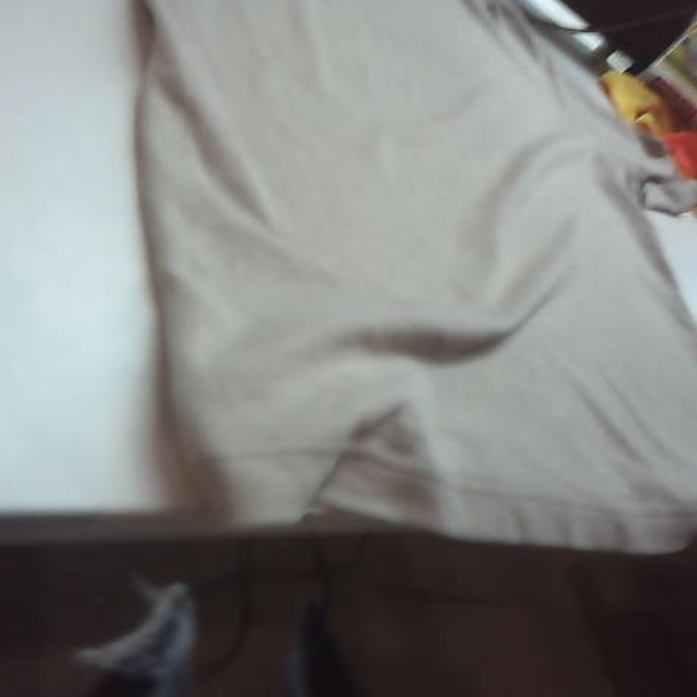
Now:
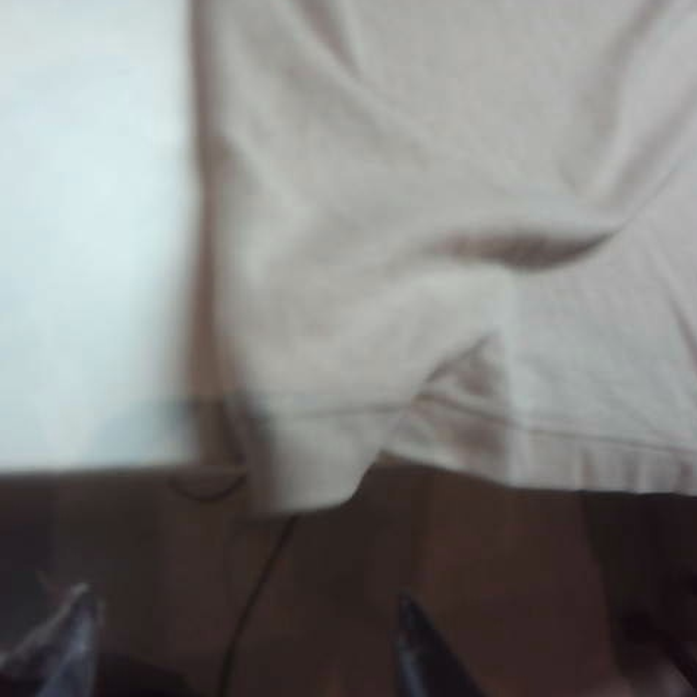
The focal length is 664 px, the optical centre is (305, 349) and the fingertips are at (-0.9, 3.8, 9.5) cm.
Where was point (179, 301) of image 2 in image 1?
[145, 387]
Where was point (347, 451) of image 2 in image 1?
[287, 483]
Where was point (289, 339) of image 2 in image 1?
[232, 403]
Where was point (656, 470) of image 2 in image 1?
[590, 528]
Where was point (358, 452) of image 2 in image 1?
[298, 485]
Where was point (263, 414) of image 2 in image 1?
[214, 456]
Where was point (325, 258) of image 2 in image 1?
[256, 349]
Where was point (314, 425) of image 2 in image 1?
[257, 463]
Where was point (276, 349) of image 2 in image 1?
[222, 411]
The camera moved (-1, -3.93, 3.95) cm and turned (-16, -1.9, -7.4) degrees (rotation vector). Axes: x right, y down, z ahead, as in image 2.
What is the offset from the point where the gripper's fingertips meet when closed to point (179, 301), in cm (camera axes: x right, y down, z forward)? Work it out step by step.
Match in image 1: (145, 387)
Lens distortion: small
Without the rotation = (145, 387) rotated by (16, 1.9, 7.4) degrees = (173, 180)
Shift in y = 180 - 301 = -121 px
Pixels from centre = 180 - 349 = -169 px
Depth = (focal length * move down - pixels from centre * move ahead) / shift = (664 * (-3.93) - (-169) * 3.95) / (-121) = (-2609.52 - (-667.55)) / (-121) = -1941.97 / (-121) = 16.0 cm
Right of the camera = (x - centre x) * depth / focal length = (179 - 305) * 16.0 / 664 = -3.0 cm
Down from the camera = (y - centre y) * depth / focal length = (301 - 349) * 16.0 / 664 = -1.2 cm
From the fingertips = (right, down, depth) - fingertips = (-3.0, -1.2, 16.0) - (-0.9, 3.8, 9.5) = (-2.1, -5.0, 6.5) cm
Between the fingers? no
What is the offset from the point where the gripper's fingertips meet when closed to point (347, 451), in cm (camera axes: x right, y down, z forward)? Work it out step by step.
Match in image 1: (287, 483)
Lens distortion: small
Without the rotation = (287, 483) rotated by (16, 1.9, 7.4) degrees = (304, 294)
Shift in y = 294 - 451 = -157 px
Pixels from centre = 294 - 349 = -55 px
Depth = (focal length * move down - pixels from centre * move ahead) / shift = (664 * (-3.93) - (-55) * 3.95) / (-157) = (-2609.52 - (-217.25)) / (-157) = -2392.27 / (-157) = 15.2 cm
Right of the camera = (x - centre x) * depth / focal length = (347 - 305) * 15.2 / 664 = 1.0 cm
Down from the camera = (y - centre y) * depth / focal length = (451 - 349) * 15.2 / 664 = 2.3 cm
From the fingertips = (right, down, depth) - fingertips = (1.0, 2.3, 15.2) - (-0.9, 3.8, 9.5) = (1.9, -1.5, 5.7) cm
Between the fingers? no
